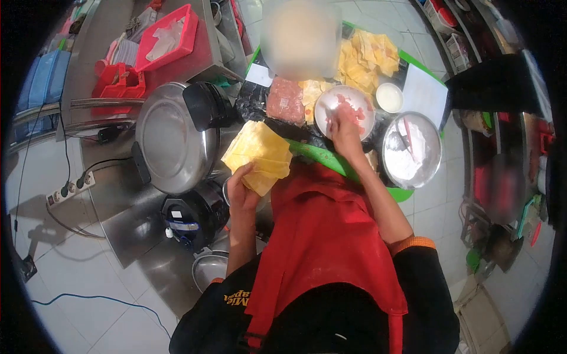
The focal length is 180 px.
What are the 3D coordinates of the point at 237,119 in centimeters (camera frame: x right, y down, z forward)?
(-14.8, -20.5, 53.2)

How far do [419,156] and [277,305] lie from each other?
1.908 ft

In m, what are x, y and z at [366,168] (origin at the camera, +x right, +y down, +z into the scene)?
(0.182, -0.034, 0.371)

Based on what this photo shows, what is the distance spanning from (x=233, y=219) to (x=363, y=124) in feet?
1.451

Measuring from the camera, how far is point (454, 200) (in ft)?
4.096

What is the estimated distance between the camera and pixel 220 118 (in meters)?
0.437

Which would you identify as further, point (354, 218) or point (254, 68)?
point (254, 68)

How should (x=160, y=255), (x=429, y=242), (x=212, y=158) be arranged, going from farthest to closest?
(x=160, y=255) > (x=212, y=158) > (x=429, y=242)

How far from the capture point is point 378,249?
0.898ft

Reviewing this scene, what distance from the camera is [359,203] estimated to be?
415 millimetres

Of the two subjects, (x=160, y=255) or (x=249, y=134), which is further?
(x=160, y=255)

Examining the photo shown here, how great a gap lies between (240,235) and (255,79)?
47.1 centimetres

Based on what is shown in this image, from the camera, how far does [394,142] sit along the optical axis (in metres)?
0.492

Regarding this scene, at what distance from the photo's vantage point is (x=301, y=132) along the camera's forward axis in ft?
1.754

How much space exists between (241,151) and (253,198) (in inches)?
4.19

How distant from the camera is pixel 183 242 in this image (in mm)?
745

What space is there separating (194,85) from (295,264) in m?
0.488

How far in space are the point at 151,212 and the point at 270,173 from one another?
2.406 ft

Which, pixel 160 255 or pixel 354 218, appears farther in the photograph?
pixel 160 255

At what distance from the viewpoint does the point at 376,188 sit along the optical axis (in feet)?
1.170

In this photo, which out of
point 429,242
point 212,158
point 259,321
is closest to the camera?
point 259,321

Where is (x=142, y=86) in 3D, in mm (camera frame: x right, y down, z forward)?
(-636, -436, 534)

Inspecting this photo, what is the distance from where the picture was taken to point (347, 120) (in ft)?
1.295
